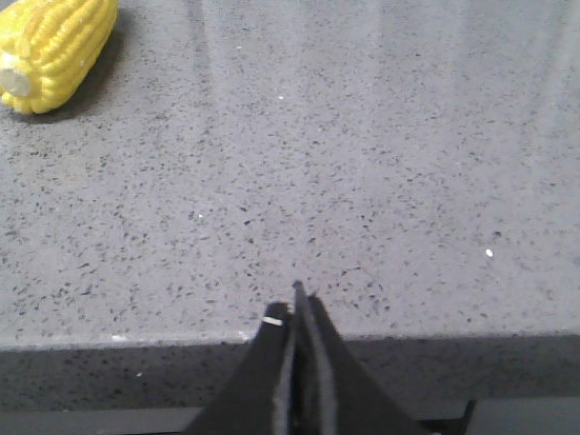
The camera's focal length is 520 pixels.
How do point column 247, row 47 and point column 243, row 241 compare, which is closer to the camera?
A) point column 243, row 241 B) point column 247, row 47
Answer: A)
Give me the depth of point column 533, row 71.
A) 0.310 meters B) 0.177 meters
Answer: A)
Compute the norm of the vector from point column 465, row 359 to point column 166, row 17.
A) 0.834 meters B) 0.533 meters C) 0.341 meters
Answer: C)
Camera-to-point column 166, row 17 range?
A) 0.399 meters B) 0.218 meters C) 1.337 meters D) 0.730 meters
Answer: A)
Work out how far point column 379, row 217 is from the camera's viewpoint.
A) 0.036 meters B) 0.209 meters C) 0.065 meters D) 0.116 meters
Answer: B)
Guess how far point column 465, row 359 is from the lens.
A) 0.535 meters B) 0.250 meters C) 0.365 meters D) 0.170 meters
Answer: D)
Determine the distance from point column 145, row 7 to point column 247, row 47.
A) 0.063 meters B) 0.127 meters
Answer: B)
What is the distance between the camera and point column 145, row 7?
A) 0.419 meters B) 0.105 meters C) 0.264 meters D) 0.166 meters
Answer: A)
